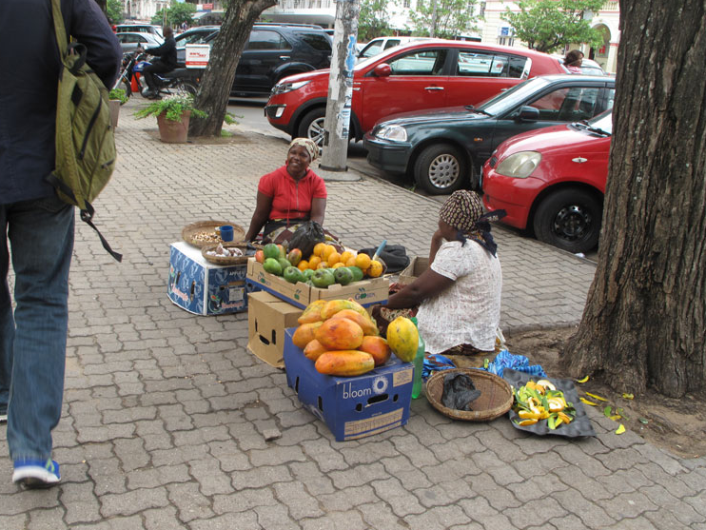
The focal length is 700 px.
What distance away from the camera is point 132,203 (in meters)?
7.37

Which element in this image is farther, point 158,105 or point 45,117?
point 158,105

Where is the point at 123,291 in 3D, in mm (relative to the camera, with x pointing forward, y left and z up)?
(4935, 1640, -190)

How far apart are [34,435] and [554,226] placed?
5.78 metres

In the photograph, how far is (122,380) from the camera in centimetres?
369

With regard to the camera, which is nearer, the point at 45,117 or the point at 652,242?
the point at 45,117

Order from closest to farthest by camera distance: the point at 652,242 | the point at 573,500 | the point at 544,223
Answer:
the point at 573,500 < the point at 652,242 < the point at 544,223

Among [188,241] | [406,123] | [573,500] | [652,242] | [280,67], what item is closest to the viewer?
[573,500]

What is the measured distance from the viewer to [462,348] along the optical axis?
430cm

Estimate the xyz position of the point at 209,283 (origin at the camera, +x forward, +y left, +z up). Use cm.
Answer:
(453, 94, -12)

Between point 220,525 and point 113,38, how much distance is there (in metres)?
1.88

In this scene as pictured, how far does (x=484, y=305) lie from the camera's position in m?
4.20

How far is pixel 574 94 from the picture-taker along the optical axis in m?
8.81

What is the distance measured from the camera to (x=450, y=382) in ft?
12.4

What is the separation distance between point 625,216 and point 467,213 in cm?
86

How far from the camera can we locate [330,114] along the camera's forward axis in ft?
31.2

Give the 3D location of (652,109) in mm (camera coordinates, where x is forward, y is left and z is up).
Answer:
(3710, -1574, 817)

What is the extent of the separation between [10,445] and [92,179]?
1056 mm

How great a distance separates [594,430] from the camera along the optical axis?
3.57m

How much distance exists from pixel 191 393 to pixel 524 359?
6.34 feet

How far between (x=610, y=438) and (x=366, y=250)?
2.16 meters

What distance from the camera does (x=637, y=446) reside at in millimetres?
3507

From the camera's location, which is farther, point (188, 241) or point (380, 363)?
point (188, 241)
